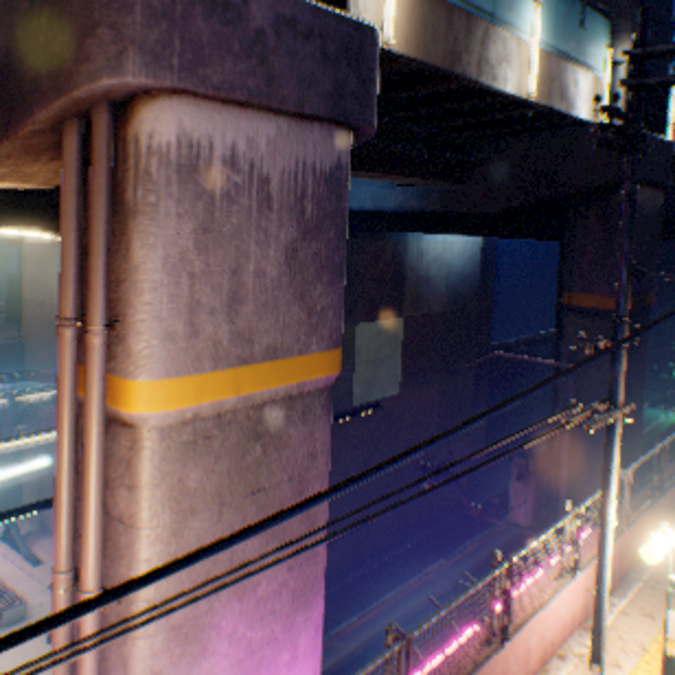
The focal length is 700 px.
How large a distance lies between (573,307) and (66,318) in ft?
46.7

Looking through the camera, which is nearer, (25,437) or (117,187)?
(117,187)

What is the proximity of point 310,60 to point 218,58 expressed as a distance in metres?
1.40

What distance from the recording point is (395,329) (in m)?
27.3

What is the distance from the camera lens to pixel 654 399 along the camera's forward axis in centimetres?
5485

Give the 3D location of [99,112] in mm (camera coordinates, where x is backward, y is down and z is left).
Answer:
(-6442, -2170, 2292)

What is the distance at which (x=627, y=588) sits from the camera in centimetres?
1411

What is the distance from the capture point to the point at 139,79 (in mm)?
6125

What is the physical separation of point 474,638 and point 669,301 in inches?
2213

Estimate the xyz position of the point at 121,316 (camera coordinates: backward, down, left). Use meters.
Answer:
(-6.89, -0.23, 2.15)

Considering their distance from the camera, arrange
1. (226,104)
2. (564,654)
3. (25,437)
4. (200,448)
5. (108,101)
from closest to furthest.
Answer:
1. (108,101)
2. (226,104)
3. (200,448)
4. (564,654)
5. (25,437)

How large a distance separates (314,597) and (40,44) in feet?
24.2

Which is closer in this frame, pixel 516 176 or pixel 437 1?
pixel 437 1

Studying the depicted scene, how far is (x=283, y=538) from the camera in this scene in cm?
887

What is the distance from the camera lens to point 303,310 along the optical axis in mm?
8427

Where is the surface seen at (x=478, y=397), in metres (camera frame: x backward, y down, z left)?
(-38.28, 2.99, -7.43)

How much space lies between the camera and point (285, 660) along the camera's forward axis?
9.26 metres

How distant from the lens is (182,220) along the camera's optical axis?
22.4 ft

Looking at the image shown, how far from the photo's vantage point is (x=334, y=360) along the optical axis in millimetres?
9071

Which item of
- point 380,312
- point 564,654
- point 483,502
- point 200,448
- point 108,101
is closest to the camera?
point 108,101

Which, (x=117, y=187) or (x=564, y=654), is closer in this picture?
(x=117, y=187)

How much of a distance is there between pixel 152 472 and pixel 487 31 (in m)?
9.80

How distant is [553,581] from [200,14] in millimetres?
10218
